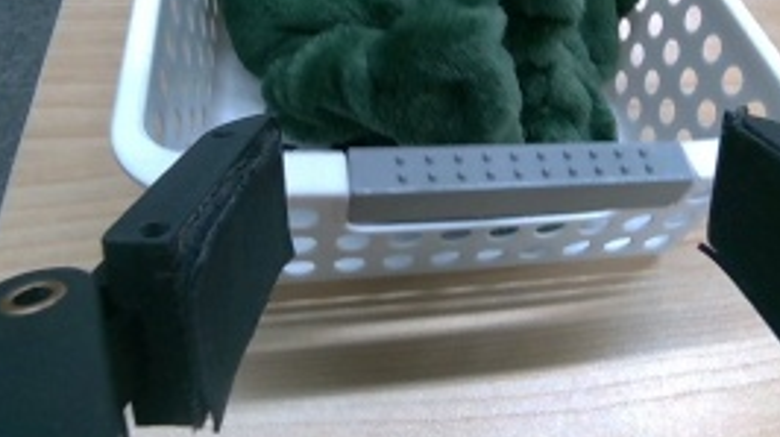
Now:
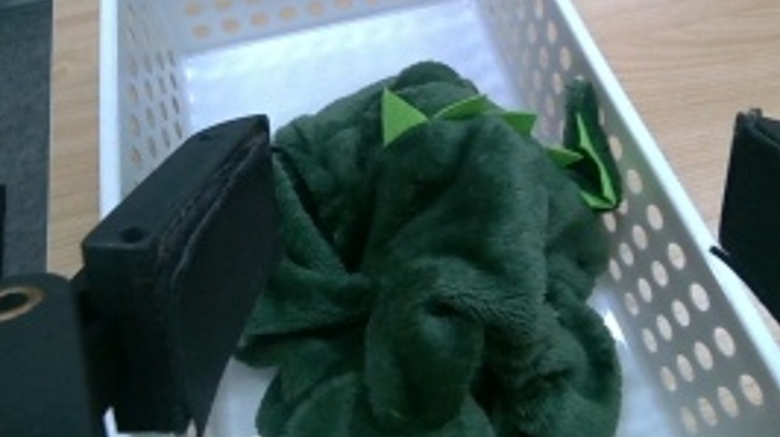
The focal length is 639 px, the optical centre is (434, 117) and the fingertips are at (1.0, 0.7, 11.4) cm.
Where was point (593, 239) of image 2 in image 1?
[608, 30]
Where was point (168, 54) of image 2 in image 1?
out of view
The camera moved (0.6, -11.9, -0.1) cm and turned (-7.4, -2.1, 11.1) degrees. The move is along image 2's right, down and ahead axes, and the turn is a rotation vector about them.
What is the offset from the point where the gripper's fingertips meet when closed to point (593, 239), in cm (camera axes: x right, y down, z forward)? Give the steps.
In image 1: (608, 30)
Lens distortion: small
Corrected for the turn = (608, 30) rotated by (7.4, 2.1, -11.1) degrees = (610, -93)
Parallax in y = -93 - 239 = -332 px
Pixels from centre = -93 - 117 = -210 px
Depth = (focal length × move down - pixels from centre × move ahead) / parallax = (639 × (-11.9) - (-210) × (-0.1)) / (-332) = (-7604.1 - 21) / (-332) = -7625.1 / (-332) = 23.0 cm
Right of the camera = (x - centre x) × depth / focal length = (593 - 434) × 23.0 / 639 = 5.7 cm
Down from the camera = (y - centre y) × depth / focal length = (239 - 117) × 23.0 / 639 = 4.4 cm
Offset = (right, down, depth) - fingertips = (5.7, 4.4, 23.0) - (1.0, 0.7, 11.4) = (4.7, 3.7, 11.6) cm
Between the fingers? no
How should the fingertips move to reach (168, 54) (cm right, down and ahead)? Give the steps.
In image 1: out of view, so can't triangulate
Estimated depth ≈ 29.8 cm
Right of the camera = (x - centre x) × depth / focal length = (168 - 434) × 29.8 / 639 = -12.4 cm
Down from the camera = (y - centre y) × depth / focal length = (54 - 117) × 29.8 / 639 = -2.9 cm
Offset = (right, down, depth) - fingertips = (-12.4, -2.9, 29.8) - (1.0, 0.7, 11.4) = (-13.4, -3.6, 18.4) cm
Between the fingers? no
